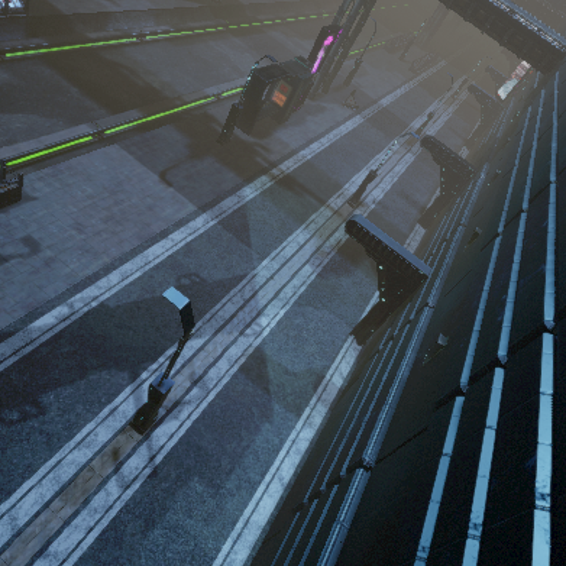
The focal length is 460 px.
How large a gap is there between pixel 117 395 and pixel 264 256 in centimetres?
890

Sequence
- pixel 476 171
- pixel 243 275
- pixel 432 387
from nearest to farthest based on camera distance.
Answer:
pixel 432 387 < pixel 243 275 < pixel 476 171

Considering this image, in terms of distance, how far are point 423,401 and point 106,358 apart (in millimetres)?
10233

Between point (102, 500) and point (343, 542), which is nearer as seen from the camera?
point (343, 542)

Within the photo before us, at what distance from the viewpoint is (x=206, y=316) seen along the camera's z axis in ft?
58.5

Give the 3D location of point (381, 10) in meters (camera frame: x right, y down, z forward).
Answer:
(15.55, -42.89, 68.65)

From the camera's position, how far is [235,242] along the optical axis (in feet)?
68.7

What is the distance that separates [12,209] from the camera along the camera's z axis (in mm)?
17252

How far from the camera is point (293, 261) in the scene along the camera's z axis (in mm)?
21741

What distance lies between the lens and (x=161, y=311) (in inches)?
675

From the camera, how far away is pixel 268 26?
42.9 m

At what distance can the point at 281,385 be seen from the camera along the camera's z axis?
1730 cm

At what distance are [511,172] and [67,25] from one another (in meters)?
26.4

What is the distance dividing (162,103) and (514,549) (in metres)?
26.7

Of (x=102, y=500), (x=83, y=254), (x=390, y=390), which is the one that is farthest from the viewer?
(x=83, y=254)

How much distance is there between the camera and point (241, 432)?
51.2 feet

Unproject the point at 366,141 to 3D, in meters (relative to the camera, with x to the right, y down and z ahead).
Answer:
(6.34, -10.67, 33.53)

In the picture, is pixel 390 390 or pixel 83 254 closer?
pixel 390 390

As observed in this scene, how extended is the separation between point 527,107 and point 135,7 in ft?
86.7

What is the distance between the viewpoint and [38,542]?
11.9m

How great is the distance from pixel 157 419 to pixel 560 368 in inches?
479

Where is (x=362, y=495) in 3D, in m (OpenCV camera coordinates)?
(1.54, 4.00, 9.07)

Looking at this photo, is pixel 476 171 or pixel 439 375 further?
pixel 476 171
